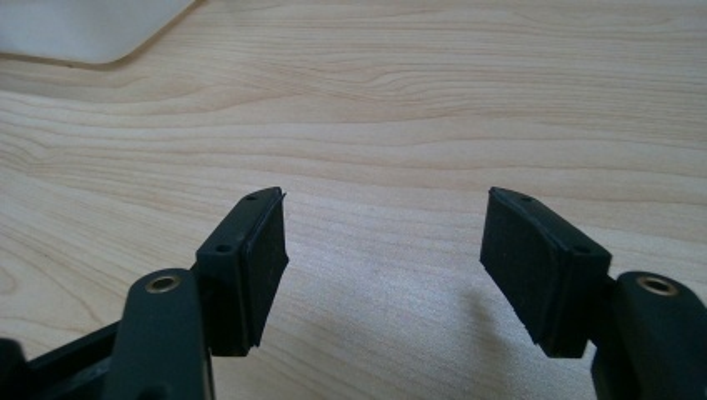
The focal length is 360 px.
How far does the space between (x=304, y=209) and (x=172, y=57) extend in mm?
164

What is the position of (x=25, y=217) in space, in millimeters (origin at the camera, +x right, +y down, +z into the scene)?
(-148, 7, 163)

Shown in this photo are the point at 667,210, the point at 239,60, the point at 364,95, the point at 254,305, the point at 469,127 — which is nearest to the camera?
the point at 254,305

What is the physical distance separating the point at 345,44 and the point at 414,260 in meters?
0.147

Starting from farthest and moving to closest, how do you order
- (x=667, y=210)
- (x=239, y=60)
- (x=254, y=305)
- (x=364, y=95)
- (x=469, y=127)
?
(x=239, y=60), (x=364, y=95), (x=469, y=127), (x=667, y=210), (x=254, y=305)

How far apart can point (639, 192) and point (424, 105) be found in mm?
91

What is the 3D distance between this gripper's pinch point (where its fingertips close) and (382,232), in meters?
0.020

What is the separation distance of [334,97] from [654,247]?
0.143 metres

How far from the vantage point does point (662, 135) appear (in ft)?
0.461

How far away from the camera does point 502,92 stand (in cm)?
16.8

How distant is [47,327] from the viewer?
0.418 ft

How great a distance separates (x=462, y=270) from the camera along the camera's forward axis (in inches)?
4.68

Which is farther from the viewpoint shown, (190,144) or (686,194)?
(190,144)

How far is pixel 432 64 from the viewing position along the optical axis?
189 millimetres

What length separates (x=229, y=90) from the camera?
20.1 centimetres

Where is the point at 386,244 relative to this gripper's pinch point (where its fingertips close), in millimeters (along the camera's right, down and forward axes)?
(3, 7, 17)

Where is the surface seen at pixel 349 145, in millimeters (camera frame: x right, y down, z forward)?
(-1, -25, 161)

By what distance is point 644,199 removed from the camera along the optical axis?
0.125 m

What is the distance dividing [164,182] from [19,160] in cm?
9.5

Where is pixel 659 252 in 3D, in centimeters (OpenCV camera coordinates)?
(9.7, 1.6, 11.3)

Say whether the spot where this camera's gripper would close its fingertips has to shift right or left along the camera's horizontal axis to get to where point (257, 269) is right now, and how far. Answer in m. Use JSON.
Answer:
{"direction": "left", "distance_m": 0.029}

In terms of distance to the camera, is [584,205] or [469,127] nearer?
[584,205]

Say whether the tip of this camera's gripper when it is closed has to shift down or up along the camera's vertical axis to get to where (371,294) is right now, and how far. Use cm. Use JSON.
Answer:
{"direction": "down", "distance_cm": 2.2}

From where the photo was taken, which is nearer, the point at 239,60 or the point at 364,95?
the point at 364,95

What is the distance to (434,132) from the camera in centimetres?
15.9

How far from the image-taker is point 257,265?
0.254 ft
